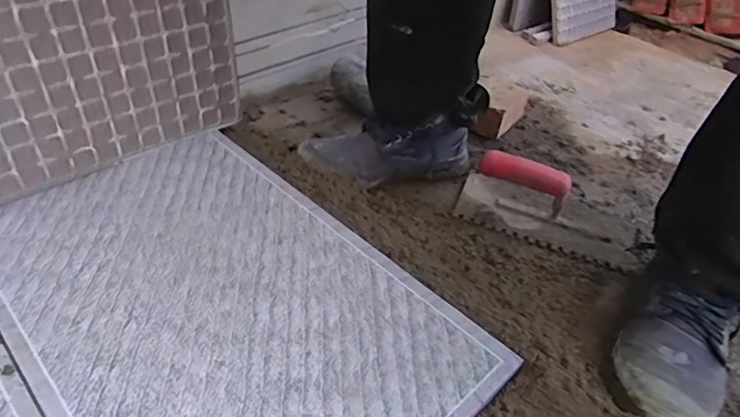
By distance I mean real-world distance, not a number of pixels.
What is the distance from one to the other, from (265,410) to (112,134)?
1.205 ft

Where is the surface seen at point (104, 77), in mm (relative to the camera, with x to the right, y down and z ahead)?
(-275, -136, 553)

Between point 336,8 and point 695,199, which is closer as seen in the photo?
point 695,199

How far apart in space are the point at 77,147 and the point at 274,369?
1.125 feet

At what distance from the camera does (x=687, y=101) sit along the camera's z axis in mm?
1057

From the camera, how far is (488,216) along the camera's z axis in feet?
2.354

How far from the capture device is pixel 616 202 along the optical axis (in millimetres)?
781

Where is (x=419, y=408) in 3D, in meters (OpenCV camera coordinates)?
(0.038, 0.151, 0.403)

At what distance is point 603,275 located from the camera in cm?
65.7

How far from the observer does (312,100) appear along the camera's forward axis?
2.984 feet

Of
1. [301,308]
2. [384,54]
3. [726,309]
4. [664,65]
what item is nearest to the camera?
[301,308]

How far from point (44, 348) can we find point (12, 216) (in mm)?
186

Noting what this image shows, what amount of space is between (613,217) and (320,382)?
0.507 m

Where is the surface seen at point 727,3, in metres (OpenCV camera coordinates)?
(0.909, -0.520, 1.355)

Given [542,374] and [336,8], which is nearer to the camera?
[542,374]

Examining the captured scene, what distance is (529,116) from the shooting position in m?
0.934

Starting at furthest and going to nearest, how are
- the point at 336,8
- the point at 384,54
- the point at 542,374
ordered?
the point at 336,8
the point at 384,54
the point at 542,374

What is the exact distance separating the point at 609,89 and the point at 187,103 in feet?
2.657

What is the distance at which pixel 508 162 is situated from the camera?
688mm

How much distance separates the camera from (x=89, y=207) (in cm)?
55.7

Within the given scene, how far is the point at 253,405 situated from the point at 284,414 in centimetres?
2.5

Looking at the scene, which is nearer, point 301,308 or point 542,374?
point 542,374

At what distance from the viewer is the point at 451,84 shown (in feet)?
2.135
